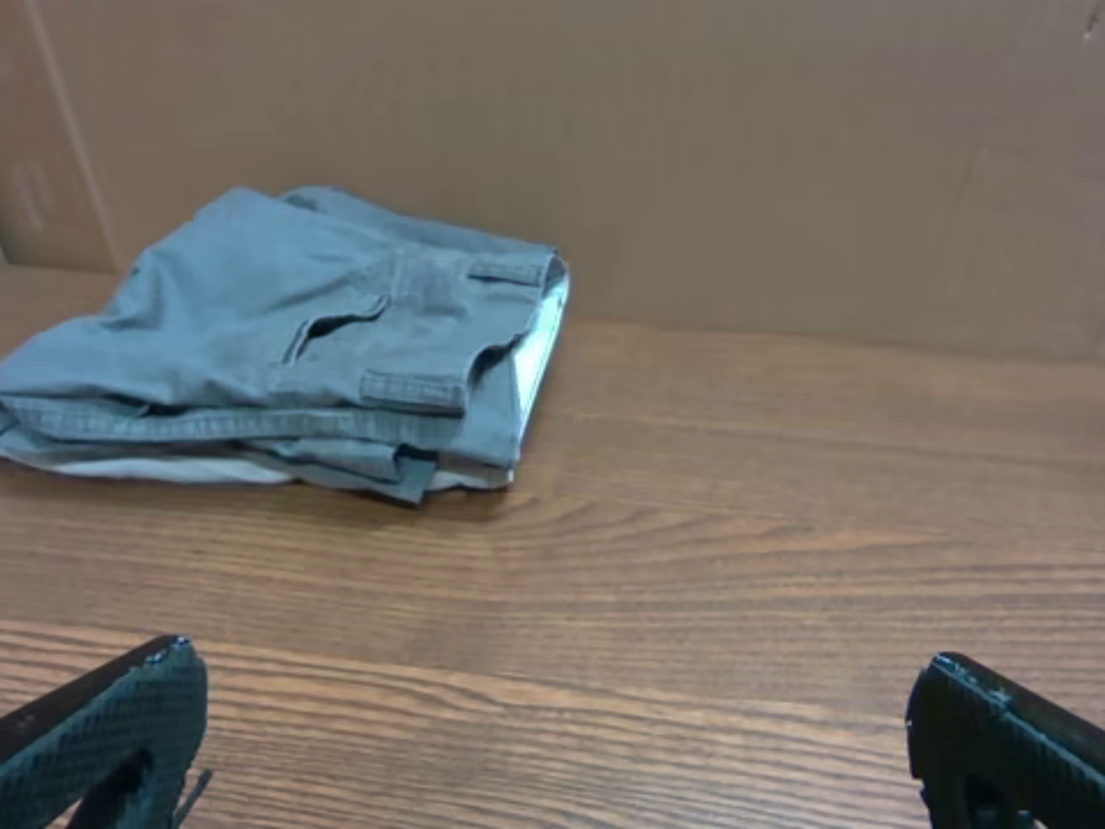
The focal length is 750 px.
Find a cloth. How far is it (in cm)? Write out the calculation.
Pixel: (314, 346)
Edge pixels: (69, 322), (547, 357)
Size in the image = √((547 − 69)² + (357 − 322)²) = 479 px
True size ≈ 26.9 cm
Depth = focal length × true size ÷ size in the image = 750 × 26.9 ÷ 479 = 42.1 cm
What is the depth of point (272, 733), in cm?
27.0
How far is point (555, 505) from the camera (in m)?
0.396
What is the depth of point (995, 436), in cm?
48.5
